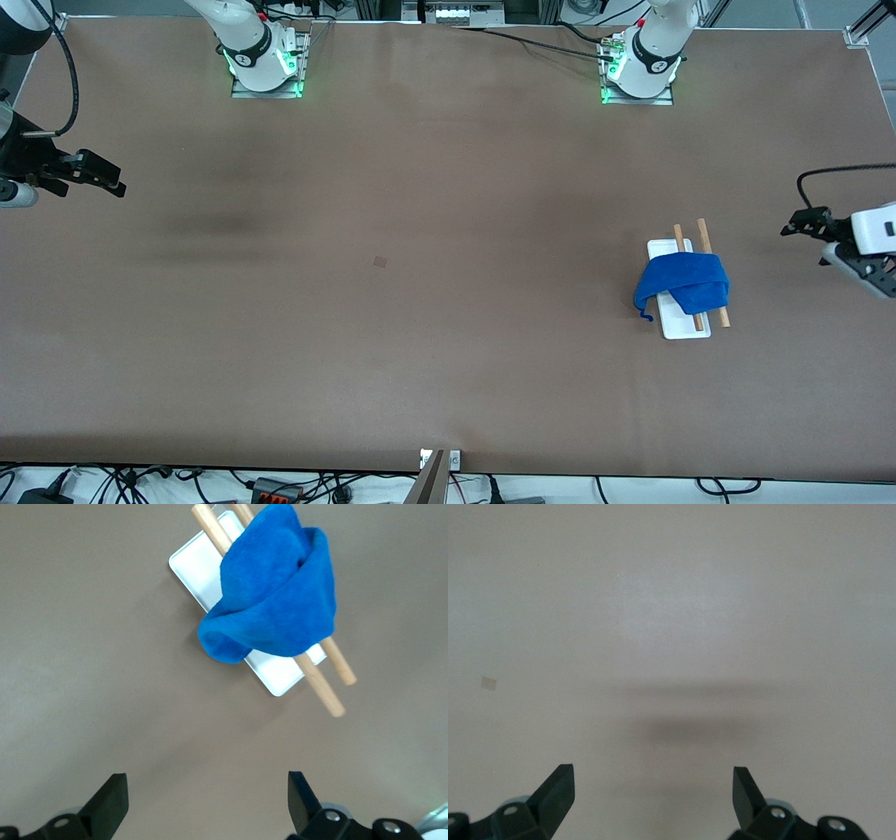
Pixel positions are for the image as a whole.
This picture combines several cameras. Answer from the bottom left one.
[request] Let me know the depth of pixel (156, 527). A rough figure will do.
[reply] Depth: 13 inches.
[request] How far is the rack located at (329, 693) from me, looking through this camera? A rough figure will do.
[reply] I'd say 11 inches.
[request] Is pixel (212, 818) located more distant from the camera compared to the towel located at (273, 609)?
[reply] Yes
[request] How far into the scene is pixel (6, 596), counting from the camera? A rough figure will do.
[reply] I'd say 12 inches.
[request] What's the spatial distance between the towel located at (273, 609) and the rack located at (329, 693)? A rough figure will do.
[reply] Roughly 4 inches.
